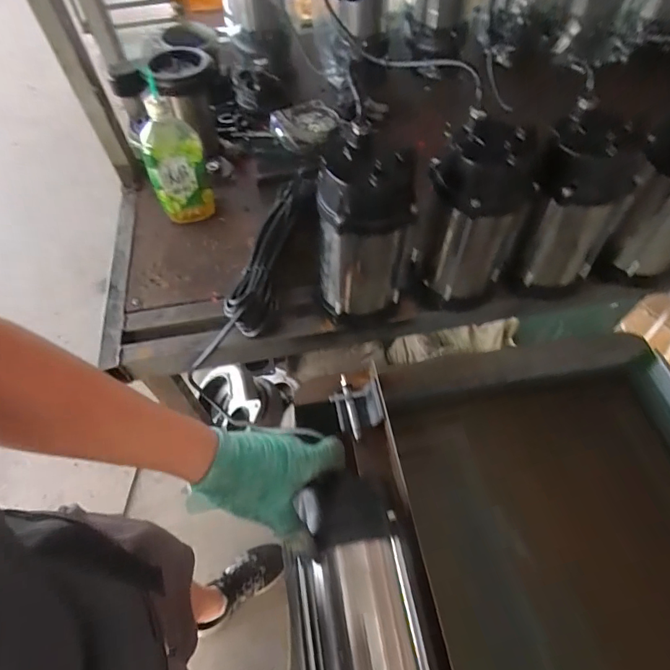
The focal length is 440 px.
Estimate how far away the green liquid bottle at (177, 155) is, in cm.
78.9
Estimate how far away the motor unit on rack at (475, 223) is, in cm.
64.1
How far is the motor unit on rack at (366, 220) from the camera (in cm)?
61.9
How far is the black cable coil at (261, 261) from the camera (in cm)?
77.3
